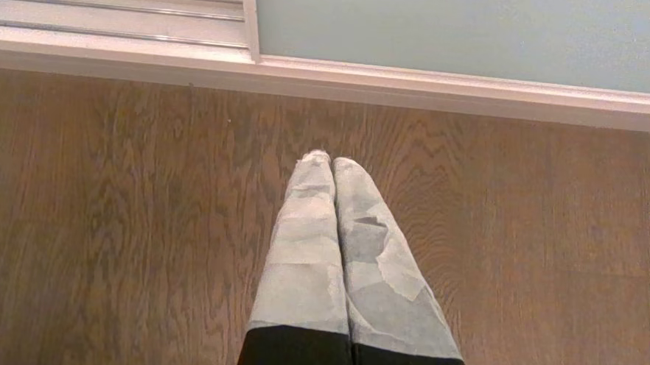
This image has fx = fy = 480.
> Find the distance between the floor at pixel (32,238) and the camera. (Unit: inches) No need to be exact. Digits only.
24
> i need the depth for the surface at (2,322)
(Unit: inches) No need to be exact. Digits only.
23
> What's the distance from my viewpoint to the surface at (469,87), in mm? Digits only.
657
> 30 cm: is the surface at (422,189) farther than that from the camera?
yes
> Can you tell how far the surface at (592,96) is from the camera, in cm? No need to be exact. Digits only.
66
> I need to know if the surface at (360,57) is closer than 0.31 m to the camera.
no
